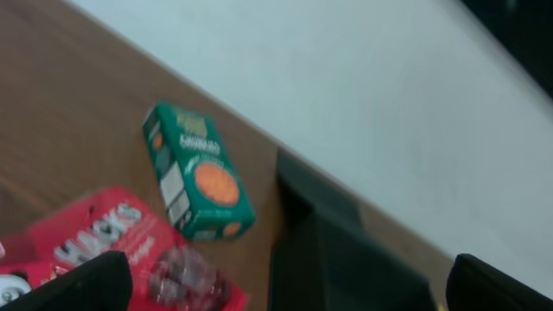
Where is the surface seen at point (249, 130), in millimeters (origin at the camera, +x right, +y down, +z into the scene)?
(-46, -44, 606)

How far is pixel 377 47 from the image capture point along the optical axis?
0.592 metres

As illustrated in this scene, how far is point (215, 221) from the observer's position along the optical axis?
34.4 cm

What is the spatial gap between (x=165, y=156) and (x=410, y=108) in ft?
1.549

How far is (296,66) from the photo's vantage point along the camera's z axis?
1.972ft

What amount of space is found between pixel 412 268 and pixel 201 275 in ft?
0.965

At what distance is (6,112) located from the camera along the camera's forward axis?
1.038ft

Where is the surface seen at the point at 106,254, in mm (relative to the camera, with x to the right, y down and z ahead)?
(-43, 25, 90)

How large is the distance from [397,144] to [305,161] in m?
0.190

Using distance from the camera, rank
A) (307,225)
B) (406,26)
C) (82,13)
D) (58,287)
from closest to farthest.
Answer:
(58,287), (307,225), (82,13), (406,26)

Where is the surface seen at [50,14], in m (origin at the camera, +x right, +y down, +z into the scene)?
(-0.301, -0.188, 0.462)

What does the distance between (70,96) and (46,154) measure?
3.82 inches

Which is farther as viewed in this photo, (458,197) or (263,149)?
(458,197)

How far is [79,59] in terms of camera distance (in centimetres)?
43.6

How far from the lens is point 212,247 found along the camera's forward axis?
365 millimetres

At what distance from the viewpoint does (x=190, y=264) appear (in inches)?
11.20

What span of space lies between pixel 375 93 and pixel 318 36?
151 millimetres

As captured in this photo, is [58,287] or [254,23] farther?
[254,23]

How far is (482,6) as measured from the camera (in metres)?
0.563

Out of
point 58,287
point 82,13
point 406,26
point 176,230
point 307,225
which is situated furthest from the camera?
point 406,26

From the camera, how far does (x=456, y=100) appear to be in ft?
2.115

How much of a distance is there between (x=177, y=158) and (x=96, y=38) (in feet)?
0.868

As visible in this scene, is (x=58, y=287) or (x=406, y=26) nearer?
(x=58, y=287)
